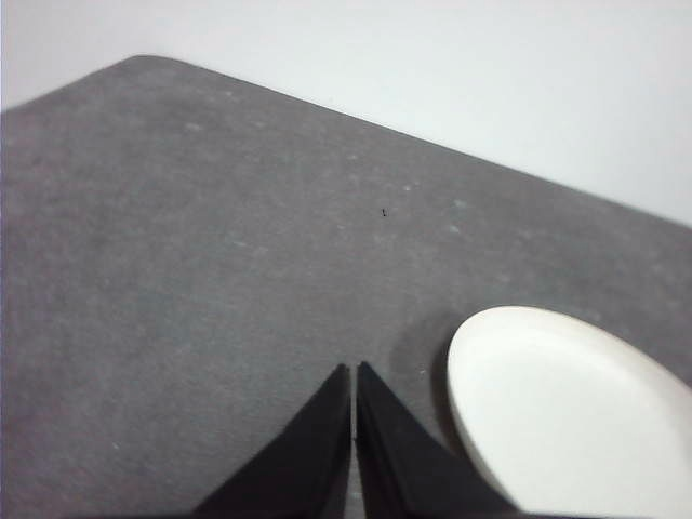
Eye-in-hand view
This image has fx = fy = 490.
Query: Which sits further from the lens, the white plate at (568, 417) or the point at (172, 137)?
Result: That's the point at (172, 137).
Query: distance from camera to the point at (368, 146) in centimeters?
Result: 62.7 centimetres from the camera.
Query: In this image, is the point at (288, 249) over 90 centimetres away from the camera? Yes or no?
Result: no
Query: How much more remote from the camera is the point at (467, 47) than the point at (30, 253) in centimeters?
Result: Something like 35.4 centimetres.
